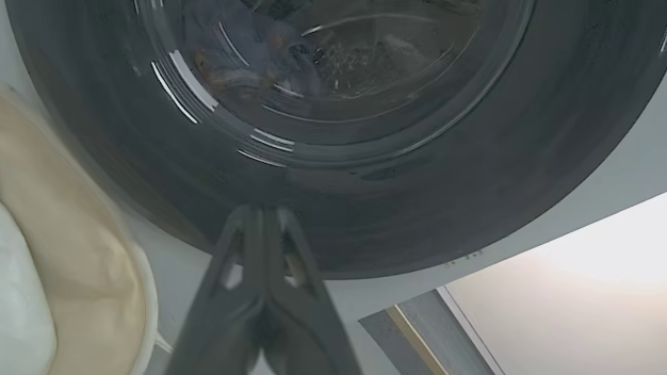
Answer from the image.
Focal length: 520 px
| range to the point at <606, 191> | 41 centimeters |
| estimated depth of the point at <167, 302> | 50 centimeters |
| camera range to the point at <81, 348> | 43 centimeters |
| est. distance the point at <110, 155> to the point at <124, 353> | 16 centimeters |
